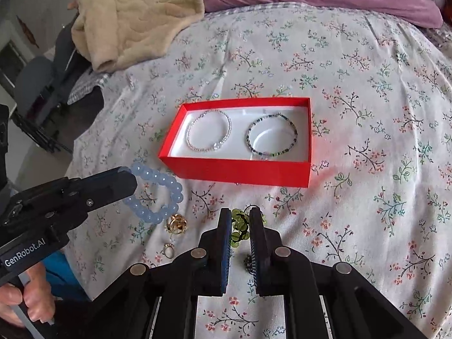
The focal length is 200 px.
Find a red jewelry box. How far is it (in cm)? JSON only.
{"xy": [244, 171], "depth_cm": 21.9}
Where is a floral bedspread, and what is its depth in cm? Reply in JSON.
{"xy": [403, 198], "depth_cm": 17.4}
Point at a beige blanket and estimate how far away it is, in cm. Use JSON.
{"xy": [130, 18], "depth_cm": 53.5}
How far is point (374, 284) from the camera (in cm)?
14.4
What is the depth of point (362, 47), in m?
0.28
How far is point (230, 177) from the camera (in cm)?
24.2
